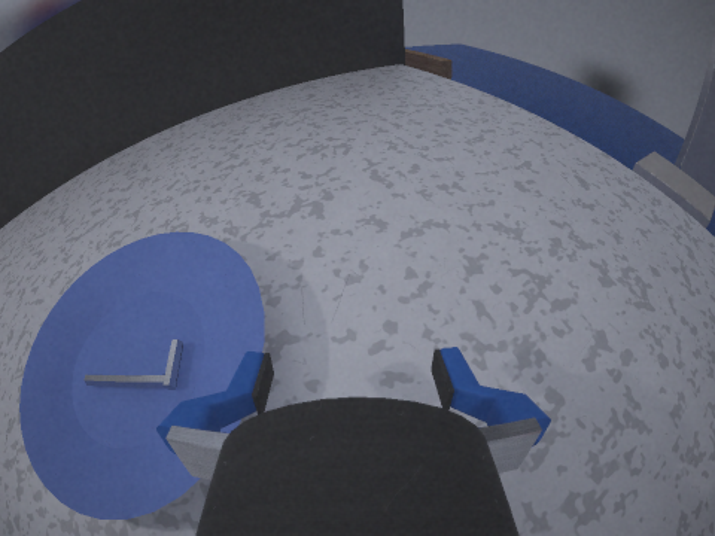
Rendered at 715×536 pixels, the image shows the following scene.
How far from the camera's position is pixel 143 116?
0.411 metres

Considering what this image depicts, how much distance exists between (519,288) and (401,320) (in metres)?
0.077

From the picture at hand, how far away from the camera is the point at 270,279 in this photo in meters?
0.199

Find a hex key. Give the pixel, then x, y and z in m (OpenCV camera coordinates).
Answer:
(145,380), at (-0.115, 0.061, 0.141)

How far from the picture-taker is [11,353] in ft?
0.526

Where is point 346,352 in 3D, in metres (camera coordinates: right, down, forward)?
(-0.006, 0.043, 0.161)

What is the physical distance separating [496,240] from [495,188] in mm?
67

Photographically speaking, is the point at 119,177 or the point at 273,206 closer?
the point at 273,206

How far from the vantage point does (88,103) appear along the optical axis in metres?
0.339

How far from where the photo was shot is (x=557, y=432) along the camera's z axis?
0.119 m

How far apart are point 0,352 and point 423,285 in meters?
0.387

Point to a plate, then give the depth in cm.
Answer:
(134, 338), 16.8 cm

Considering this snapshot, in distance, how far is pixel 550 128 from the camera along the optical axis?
0.337 meters

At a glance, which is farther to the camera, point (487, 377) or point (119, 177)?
point (119, 177)

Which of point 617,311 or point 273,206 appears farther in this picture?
point 273,206

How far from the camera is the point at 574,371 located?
5.45 inches

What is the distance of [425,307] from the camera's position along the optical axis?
0.176m

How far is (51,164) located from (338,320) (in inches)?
23.04

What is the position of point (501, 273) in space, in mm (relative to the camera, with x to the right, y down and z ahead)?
(90, 3, 188)
